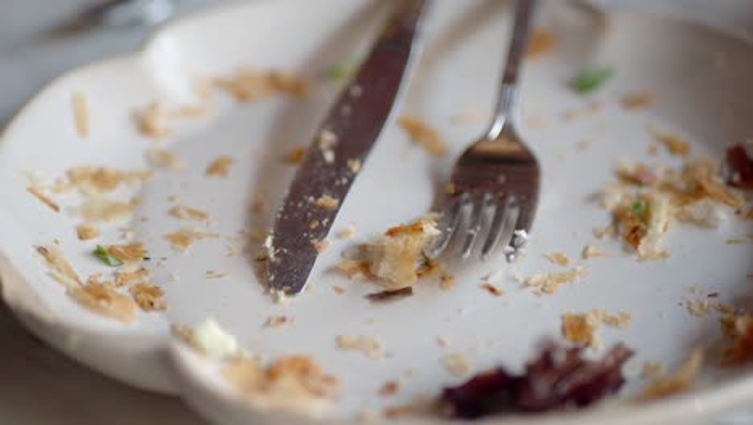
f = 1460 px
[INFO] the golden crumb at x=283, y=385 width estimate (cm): 1.4
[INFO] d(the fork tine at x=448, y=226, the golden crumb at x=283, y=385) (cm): 9.2
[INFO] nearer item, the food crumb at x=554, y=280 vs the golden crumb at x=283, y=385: golden crumb
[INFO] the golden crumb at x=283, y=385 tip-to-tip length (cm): 2.8
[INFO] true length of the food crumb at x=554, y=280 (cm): 1.6
